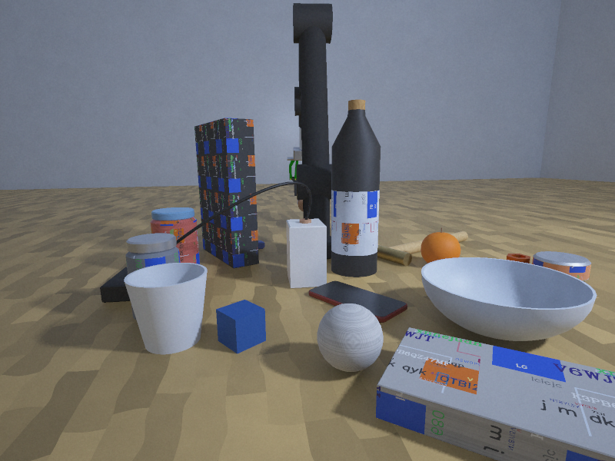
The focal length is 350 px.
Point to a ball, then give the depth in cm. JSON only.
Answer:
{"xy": [350, 337], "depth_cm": 32.4}

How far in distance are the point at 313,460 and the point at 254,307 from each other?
0.621 ft

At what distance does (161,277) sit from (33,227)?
3.360 feet

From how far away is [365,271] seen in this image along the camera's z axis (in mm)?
635

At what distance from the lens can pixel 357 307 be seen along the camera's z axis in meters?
0.347

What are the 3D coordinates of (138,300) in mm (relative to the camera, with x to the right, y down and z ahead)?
(-178, 73, 367)

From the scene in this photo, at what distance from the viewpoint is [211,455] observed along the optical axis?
0.836 feet

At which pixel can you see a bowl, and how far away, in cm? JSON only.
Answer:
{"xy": [507, 291], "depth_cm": 50.2}

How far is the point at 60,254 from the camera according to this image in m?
0.808

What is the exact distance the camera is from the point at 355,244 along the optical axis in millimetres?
622

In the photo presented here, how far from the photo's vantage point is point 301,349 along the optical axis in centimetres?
39.6

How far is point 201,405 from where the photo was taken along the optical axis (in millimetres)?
307

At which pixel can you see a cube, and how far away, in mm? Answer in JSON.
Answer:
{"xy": [241, 326], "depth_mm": 386}

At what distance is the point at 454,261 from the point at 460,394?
28.8cm

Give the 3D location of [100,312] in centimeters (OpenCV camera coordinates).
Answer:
(-29.6, 11.7, 49.8)

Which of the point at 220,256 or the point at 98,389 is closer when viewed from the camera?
the point at 98,389

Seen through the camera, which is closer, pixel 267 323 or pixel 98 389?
pixel 98 389

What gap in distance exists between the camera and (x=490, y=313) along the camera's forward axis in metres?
0.365

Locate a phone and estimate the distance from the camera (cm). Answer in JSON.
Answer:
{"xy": [359, 296], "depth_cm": 52.2}

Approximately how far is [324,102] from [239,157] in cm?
23.3

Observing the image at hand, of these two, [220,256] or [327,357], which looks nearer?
[327,357]
